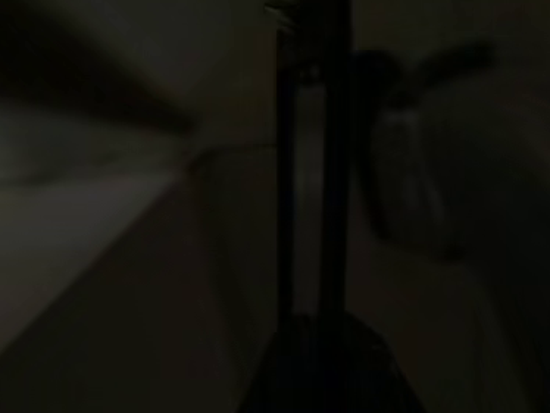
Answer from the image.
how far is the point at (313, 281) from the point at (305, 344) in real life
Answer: Approx. 1.4 cm.
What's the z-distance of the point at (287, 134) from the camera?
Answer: Approx. 12.1 cm.
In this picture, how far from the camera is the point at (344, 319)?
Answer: Approx. 9.9 cm.
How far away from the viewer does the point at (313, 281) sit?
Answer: Approx. 10.6 cm.
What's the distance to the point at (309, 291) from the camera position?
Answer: Approx. 10.6 cm.
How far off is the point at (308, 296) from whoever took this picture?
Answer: Approx. 10.6 cm.
